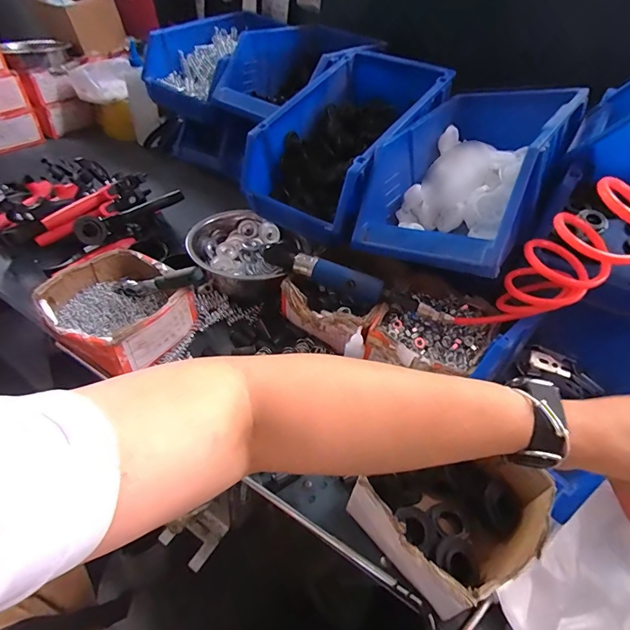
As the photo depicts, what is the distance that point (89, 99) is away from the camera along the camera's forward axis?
1.044 meters

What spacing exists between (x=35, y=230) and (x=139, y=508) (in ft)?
2.149

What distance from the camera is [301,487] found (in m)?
0.409

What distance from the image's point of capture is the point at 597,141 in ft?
1.478

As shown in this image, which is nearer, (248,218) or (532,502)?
(532,502)

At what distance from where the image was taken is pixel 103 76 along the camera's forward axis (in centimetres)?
100.5

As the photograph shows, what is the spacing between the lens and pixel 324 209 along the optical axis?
67.7cm

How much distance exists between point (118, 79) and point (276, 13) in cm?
45.2

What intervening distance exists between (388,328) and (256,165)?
0.352 meters

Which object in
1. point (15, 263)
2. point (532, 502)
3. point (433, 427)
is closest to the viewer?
point (433, 427)

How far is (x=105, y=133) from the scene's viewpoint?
1.088 m

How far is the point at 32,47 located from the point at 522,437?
4.765 feet

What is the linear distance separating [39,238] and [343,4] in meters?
0.824

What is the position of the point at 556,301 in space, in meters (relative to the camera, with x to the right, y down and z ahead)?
(0.272, -0.016, 0.435)

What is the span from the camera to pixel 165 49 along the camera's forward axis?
846 millimetres

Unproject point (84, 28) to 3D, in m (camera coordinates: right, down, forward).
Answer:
(-0.669, -0.831, 1.119)

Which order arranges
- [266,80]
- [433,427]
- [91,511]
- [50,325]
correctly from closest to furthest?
[91,511] → [433,427] → [50,325] → [266,80]

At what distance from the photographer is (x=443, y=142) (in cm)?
62.0

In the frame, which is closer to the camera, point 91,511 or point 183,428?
point 91,511

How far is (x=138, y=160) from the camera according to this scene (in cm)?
103.5

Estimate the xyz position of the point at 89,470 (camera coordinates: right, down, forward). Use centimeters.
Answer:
(-10.6, 7.3, 18.1)

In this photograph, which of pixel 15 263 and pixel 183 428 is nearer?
pixel 183 428

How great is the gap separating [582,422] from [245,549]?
2.700ft
